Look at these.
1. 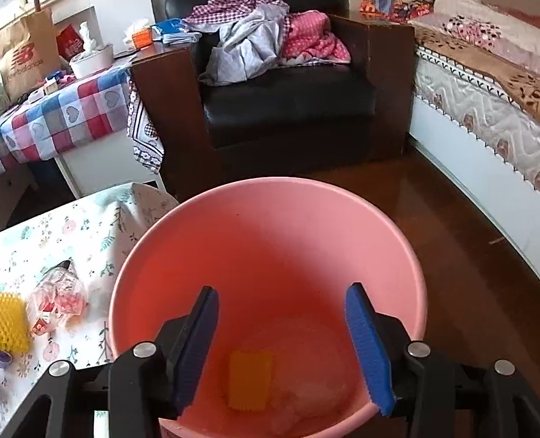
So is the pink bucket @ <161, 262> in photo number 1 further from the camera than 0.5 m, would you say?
No.
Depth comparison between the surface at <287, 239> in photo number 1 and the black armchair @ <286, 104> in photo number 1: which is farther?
black armchair @ <286, 104> in photo number 1
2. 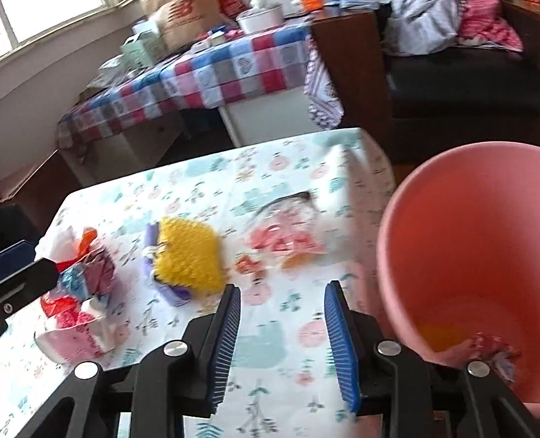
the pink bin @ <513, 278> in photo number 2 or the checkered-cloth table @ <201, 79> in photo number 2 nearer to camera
pink bin
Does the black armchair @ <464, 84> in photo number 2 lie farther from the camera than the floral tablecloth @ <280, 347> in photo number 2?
Yes.
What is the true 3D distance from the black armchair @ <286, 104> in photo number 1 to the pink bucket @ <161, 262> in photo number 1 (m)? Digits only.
0.779
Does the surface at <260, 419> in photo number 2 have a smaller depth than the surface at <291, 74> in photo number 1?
Yes.
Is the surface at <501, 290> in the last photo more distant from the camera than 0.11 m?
Yes.
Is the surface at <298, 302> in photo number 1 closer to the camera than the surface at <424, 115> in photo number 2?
Yes.
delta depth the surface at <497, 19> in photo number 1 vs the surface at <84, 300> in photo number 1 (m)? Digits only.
0.508
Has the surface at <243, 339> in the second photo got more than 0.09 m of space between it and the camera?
Yes.
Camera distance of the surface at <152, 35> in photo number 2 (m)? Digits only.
1.142
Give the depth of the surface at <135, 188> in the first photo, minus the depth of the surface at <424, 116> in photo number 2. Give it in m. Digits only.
-0.469
